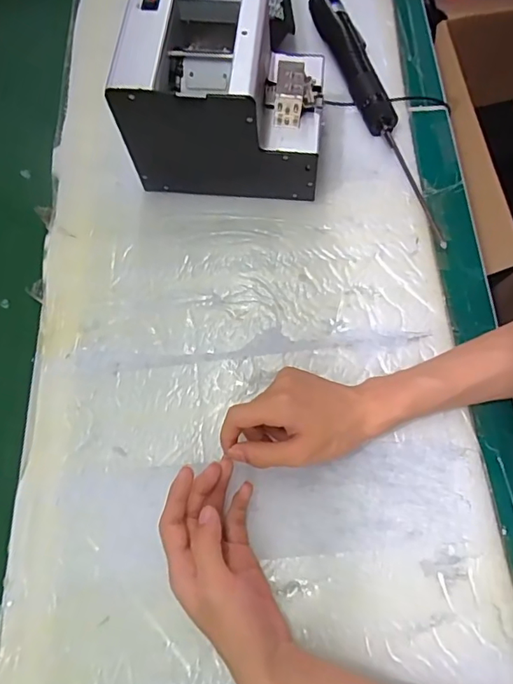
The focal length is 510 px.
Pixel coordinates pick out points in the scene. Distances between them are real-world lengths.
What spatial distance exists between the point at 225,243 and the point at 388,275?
0.166m

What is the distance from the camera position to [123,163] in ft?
1.824

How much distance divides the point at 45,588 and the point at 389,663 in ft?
0.881

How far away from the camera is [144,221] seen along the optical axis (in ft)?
1.735

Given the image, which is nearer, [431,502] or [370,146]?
[431,502]

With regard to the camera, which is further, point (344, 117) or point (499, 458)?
point (344, 117)

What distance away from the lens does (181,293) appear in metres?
0.502

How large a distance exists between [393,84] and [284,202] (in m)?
0.201

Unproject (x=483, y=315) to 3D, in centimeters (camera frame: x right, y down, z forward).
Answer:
(21.9, -2.8, 47.7)

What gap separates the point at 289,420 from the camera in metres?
0.394

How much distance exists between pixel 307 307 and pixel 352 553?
21.6cm

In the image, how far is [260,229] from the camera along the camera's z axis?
1.704 feet

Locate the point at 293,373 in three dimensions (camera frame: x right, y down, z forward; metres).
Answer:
(0.032, 0.022, 0.422)

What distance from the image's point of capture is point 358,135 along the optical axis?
55.0 centimetres

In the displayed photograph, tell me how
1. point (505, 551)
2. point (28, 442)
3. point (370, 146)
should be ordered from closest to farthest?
1. point (505, 551)
2. point (28, 442)
3. point (370, 146)

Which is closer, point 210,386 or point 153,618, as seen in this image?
point 153,618

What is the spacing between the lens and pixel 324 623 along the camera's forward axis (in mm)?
402

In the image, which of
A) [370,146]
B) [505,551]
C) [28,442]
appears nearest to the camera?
[505,551]

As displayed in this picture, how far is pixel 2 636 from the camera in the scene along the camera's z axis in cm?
41.5

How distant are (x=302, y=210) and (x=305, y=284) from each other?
0.281 ft

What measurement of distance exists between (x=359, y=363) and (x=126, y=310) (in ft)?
0.745

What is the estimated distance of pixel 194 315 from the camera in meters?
0.493

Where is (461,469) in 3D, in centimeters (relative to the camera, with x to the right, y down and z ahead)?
(17.6, 10.5, 43.2)
